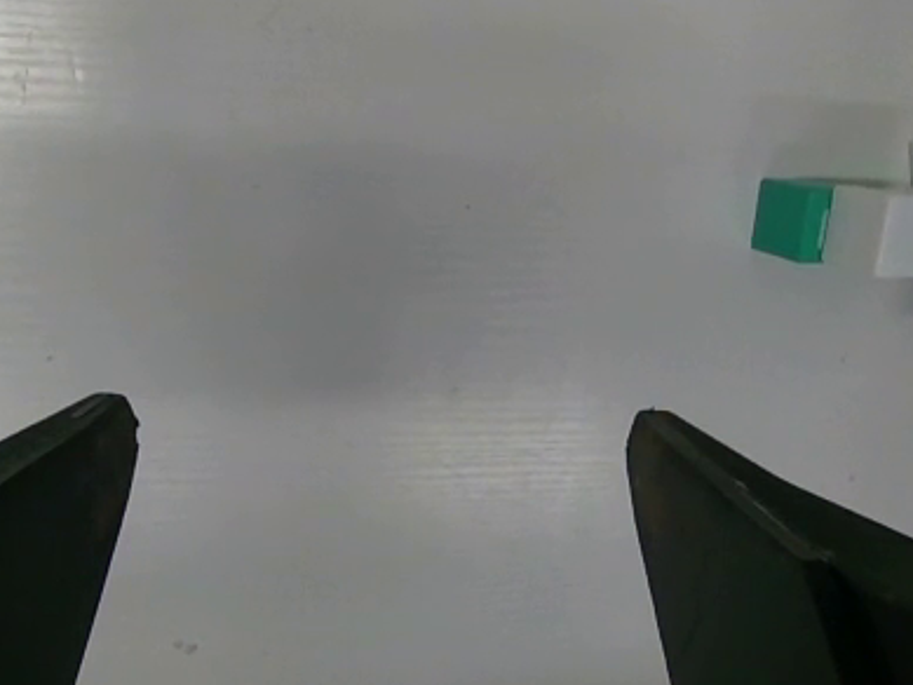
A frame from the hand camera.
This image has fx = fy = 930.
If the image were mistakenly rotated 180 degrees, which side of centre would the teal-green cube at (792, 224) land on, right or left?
left
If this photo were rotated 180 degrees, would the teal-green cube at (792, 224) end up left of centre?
yes
